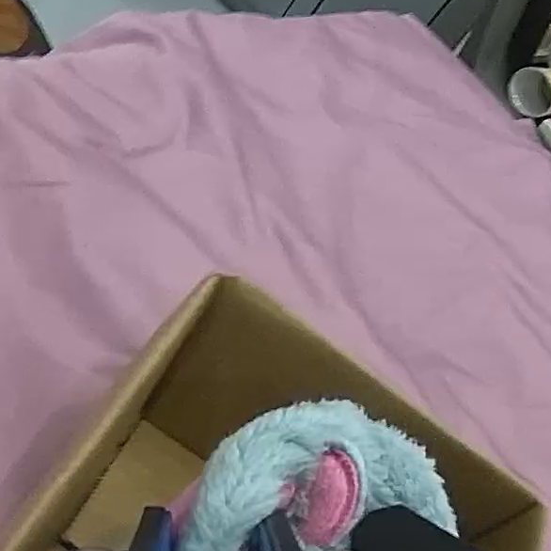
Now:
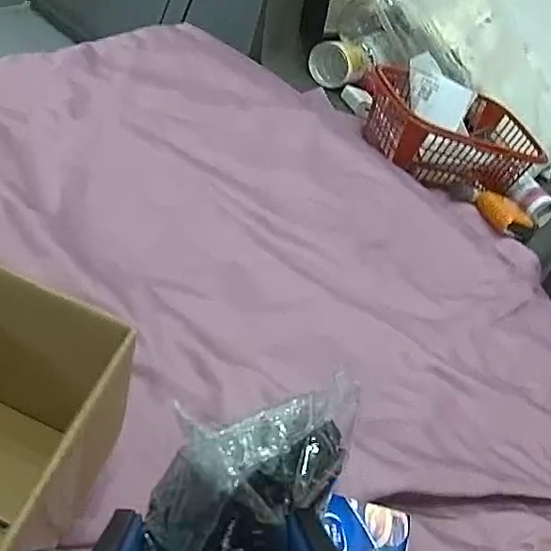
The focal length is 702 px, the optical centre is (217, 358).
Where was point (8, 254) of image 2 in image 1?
[287, 301]
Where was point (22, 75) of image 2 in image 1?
[263, 47]
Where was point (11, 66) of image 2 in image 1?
[250, 31]
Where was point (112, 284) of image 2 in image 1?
[399, 358]
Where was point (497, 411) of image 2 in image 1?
out of view
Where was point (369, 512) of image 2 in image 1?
out of view
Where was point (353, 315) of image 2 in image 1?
out of view
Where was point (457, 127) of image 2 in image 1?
out of view
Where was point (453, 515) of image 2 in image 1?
out of view
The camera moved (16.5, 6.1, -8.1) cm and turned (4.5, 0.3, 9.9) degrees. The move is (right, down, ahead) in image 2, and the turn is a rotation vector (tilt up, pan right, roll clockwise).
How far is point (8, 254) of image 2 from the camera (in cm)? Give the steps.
Same point in image 1: (287, 301)
Lens distortion: too large to triangulate
Estimated depth ~ 43.7 cm
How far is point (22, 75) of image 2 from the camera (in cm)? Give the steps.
Same point in image 1: (263, 47)
Lens distortion: too large to triangulate
Estimated depth ~ 56.0 cm
